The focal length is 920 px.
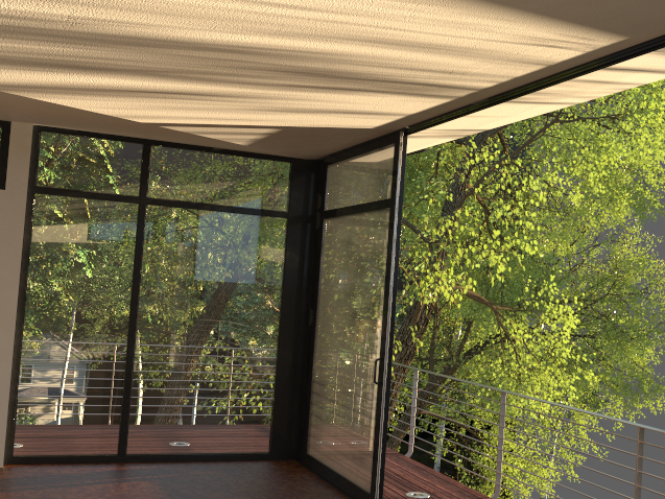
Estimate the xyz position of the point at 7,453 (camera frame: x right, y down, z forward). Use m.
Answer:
(-2.32, 1.48, 7.09)

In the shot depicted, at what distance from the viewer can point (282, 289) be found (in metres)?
7.73

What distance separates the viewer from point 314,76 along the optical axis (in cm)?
395

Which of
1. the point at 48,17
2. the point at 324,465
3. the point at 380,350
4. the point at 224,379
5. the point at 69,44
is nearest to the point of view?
the point at 48,17

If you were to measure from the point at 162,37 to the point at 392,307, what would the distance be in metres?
3.29

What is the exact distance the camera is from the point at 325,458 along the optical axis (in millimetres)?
6978

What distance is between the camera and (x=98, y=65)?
3.51 metres

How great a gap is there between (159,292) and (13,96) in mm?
3396

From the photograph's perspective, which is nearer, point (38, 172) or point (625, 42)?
point (625, 42)

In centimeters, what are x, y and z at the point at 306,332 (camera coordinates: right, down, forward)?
(-21, 69, 777)

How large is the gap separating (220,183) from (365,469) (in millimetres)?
2695

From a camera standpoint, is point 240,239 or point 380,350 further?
point 240,239

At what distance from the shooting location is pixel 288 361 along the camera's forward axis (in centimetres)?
772

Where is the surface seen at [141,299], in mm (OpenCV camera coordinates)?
(-1451, 382, 7392)

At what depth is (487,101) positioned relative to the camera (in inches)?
192

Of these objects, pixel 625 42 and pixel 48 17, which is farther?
pixel 625 42

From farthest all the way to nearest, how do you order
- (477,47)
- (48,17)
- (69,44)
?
1. (477,47)
2. (69,44)
3. (48,17)

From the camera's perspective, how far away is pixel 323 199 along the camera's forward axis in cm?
756

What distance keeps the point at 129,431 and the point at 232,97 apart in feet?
12.4

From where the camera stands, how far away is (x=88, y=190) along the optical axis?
23.9ft

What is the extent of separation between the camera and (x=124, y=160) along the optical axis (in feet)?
24.2

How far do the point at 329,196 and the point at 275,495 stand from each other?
2.36 metres

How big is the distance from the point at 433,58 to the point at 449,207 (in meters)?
8.92
